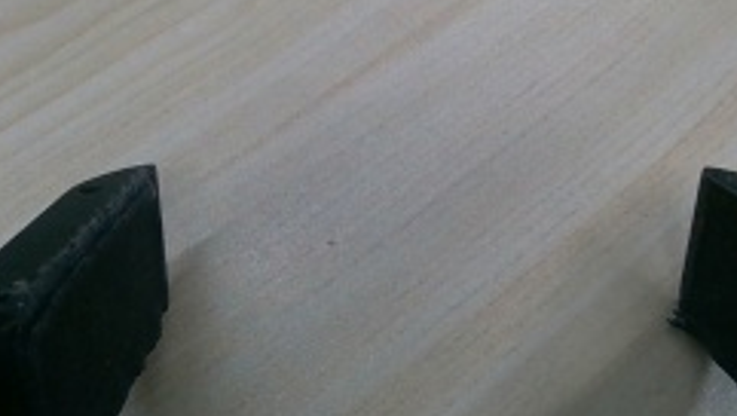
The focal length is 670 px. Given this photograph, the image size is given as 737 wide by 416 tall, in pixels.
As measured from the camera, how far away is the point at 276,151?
116mm

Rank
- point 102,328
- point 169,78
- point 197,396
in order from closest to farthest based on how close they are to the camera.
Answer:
point 102,328, point 197,396, point 169,78

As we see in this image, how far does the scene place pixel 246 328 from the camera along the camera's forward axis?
10.4cm

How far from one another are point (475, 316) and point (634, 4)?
73 millimetres

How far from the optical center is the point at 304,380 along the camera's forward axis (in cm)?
10.1

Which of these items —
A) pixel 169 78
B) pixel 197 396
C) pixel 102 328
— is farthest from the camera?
pixel 169 78

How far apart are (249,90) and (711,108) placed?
3.34 inches

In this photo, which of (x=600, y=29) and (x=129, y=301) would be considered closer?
(x=129, y=301)

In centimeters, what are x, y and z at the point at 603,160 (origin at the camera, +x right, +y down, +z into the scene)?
(4.1, -0.8, 11.6)

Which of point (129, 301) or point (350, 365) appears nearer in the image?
point (129, 301)

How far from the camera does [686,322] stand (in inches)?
4.03

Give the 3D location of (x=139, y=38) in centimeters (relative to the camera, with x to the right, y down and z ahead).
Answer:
(-4.5, -3.3, 12.7)

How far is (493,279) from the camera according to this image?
0.351 feet

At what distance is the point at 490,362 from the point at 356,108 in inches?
1.95

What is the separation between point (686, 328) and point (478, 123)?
0.047 m

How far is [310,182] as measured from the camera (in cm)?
11.4

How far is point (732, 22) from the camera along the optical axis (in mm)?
128

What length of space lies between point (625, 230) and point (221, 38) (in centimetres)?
8.1

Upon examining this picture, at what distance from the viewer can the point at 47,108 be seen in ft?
0.394

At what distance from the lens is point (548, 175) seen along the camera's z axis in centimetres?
11.4

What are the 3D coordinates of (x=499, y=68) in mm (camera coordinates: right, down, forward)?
(25, -26, 124)

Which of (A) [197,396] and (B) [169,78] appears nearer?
(A) [197,396]

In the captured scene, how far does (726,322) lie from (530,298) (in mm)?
29
